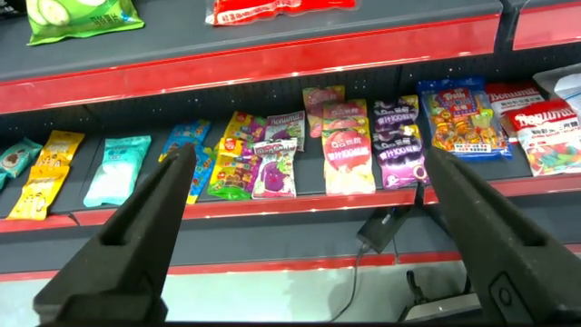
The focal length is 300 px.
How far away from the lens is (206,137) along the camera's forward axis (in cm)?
80.0

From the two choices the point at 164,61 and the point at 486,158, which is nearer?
the point at 164,61

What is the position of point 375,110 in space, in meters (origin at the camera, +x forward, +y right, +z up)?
(0.764, 0.217, 0.158)

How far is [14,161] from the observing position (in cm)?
87.8

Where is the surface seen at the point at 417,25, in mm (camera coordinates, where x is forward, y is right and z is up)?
(324, 138, 160)

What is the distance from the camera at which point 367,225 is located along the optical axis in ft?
3.232

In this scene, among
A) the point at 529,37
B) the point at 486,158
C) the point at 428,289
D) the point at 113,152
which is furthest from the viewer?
the point at 428,289

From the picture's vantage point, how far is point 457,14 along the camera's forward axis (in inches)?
12.59

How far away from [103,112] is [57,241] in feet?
1.927

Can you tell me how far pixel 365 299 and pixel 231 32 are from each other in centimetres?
94.1

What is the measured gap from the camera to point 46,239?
1119mm

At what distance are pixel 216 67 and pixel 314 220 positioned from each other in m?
0.761

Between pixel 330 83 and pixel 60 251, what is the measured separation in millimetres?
1119

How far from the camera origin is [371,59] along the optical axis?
34.5cm

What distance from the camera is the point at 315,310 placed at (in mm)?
1017

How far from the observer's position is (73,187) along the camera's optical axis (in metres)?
0.828

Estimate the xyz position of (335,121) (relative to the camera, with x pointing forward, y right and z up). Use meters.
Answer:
(0.747, 0.111, 0.127)

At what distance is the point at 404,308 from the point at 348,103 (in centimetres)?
68.5

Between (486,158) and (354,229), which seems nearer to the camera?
(486,158)

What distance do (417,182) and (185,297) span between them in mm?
910

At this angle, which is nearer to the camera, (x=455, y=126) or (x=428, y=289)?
(x=455, y=126)

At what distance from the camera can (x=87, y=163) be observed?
85.4cm

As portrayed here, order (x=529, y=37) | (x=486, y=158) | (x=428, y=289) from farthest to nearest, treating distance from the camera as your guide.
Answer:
1. (x=428, y=289)
2. (x=486, y=158)
3. (x=529, y=37)
